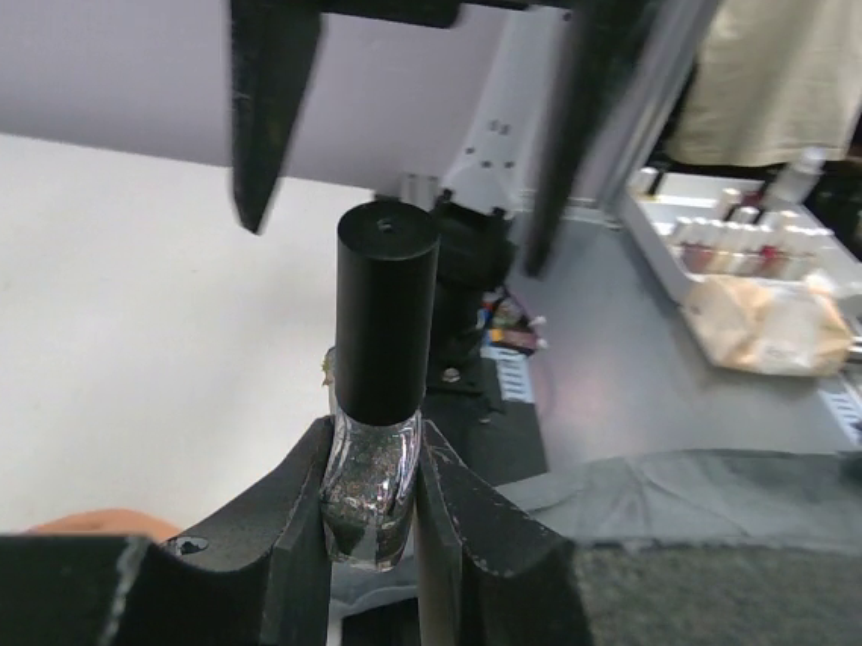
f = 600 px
> If a radar at the camera scanned the scene, which of the beige pouch near [756, 325] or the black round brush cap near [388, 237] would give the longer echo delay? Return JSON.
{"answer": "the beige pouch"}
> If this photo were turned upside down, would the black round brush cap near [388, 237] show up to the right or left of the beige pouch near [756, 325]? Return JSON.
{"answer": "right"}
> Say the beige pouch near [756, 325] is blown rightward. Does it drift toward the edge or the middle of the image? Return JSON.
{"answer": "the edge"}
